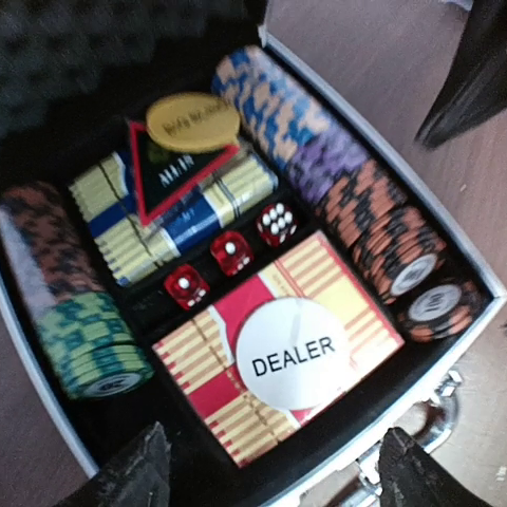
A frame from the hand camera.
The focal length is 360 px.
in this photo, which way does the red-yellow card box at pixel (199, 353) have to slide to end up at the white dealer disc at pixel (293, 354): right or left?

right

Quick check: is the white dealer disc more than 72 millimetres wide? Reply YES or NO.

NO

